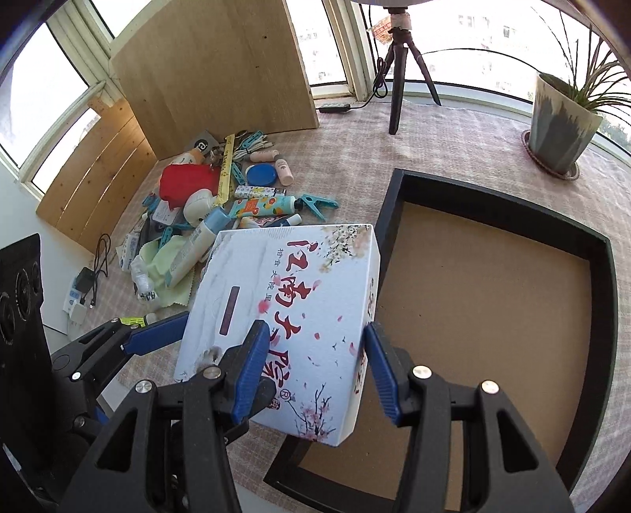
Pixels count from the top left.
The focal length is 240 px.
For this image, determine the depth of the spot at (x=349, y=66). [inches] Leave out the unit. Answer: 14.4
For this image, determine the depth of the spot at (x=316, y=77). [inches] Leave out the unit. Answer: 18.1
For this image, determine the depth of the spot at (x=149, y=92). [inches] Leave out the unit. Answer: 15.9
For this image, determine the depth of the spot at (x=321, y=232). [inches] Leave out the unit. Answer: 5.7
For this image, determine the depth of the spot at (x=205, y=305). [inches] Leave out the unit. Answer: 6.0
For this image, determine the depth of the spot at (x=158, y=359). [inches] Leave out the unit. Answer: 11.3
